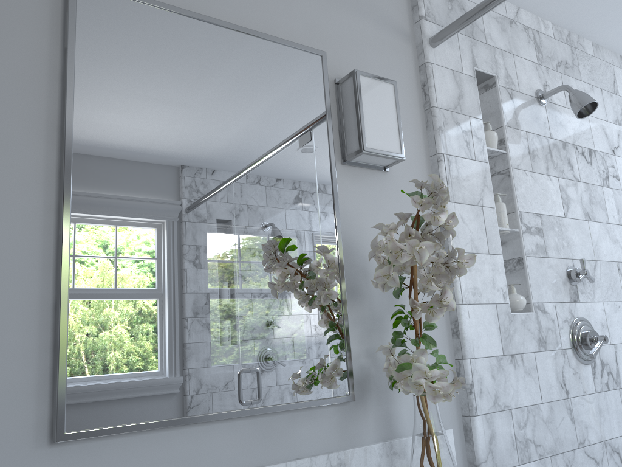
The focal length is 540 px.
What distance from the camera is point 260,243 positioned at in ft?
4.30

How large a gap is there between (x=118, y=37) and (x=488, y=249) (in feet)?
13.7

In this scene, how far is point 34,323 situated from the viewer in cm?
103

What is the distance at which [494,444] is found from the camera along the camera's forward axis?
3956mm

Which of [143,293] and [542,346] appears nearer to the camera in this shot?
[143,293]

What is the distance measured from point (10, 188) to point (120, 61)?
0.37 meters

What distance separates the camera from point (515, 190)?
4990 mm

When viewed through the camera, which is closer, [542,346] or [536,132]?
[542,346]

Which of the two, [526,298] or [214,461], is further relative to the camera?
[526,298]

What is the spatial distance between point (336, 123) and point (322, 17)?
341 millimetres

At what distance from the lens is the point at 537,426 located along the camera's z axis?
3890mm

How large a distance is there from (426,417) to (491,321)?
3.45 meters

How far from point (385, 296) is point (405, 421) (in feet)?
1.13

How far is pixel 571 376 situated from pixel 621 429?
455 millimetres

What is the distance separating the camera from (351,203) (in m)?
1.53

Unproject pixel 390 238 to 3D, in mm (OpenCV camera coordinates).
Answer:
(183, 11, 1244)

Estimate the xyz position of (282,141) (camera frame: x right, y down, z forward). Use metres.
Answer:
(-0.08, -0.24, 1.41)

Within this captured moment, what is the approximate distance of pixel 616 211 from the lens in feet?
15.4

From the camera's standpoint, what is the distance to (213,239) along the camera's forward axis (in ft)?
4.08

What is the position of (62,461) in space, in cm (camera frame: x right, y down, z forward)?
(-46, 42, 100)

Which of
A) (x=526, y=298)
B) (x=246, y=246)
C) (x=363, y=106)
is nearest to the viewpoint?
(x=246, y=246)

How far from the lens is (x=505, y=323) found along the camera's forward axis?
4.42m

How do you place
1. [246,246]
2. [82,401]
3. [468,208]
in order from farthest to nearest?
1. [468,208]
2. [246,246]
3. [82,401]
